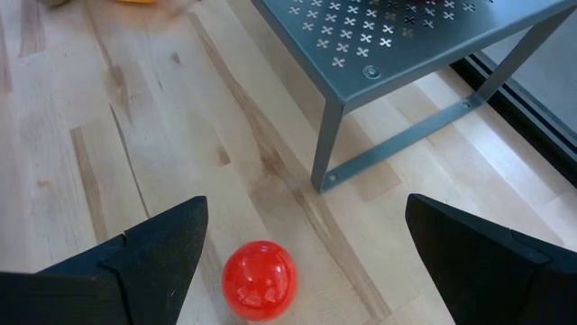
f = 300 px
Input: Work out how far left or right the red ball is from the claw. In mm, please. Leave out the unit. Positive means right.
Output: -29
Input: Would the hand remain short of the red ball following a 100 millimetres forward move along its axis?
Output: no
